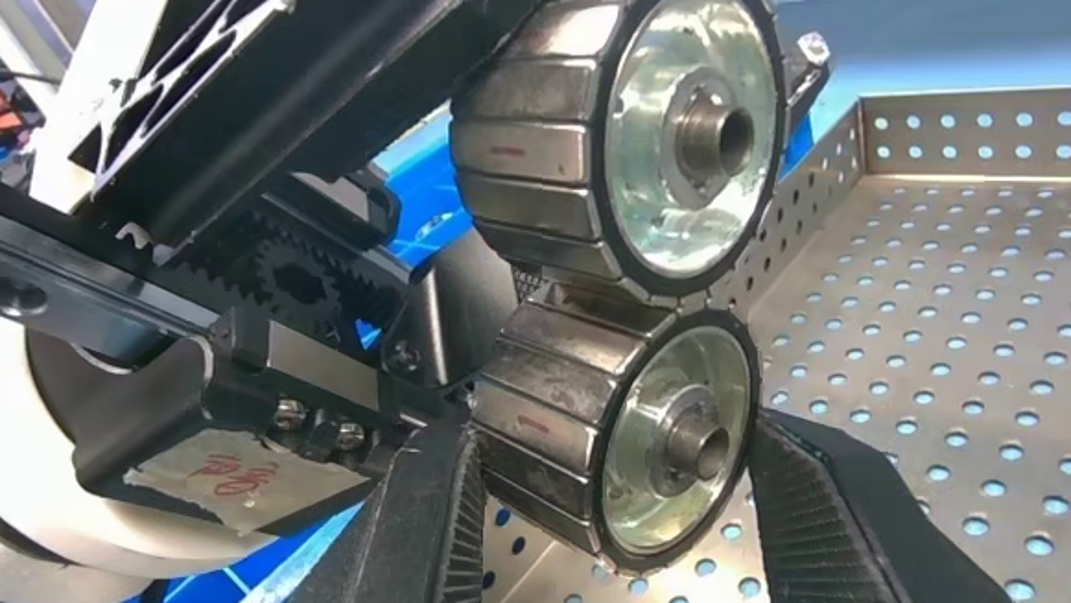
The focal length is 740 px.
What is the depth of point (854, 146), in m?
0.35
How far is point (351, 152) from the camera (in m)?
0.08
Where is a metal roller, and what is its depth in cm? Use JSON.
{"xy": [618, 142], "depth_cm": 7.6}
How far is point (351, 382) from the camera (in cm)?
11.2
